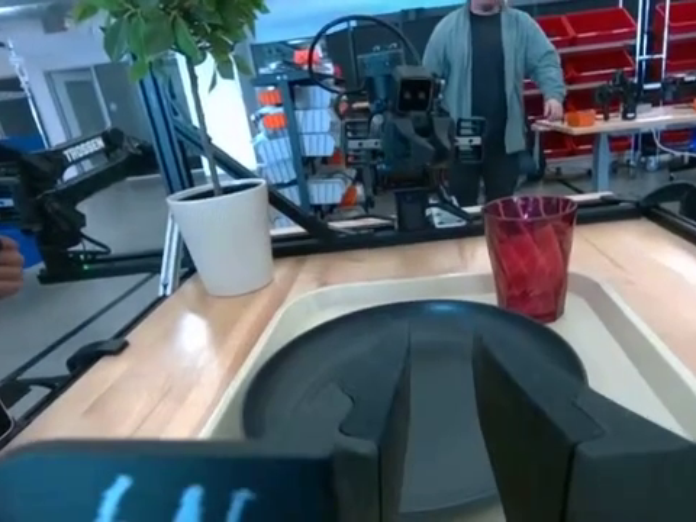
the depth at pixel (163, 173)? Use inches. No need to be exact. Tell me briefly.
29 inches.

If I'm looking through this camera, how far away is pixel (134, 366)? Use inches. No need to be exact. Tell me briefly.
About 20 inches from the camera.

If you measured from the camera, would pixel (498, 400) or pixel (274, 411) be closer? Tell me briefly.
Pixel (498, 400), by the look of it.

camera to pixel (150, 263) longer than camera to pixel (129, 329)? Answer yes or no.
Yes

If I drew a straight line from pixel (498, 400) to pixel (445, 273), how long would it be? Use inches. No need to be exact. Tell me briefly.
approx 21 inches

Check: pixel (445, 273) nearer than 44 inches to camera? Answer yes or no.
Yes

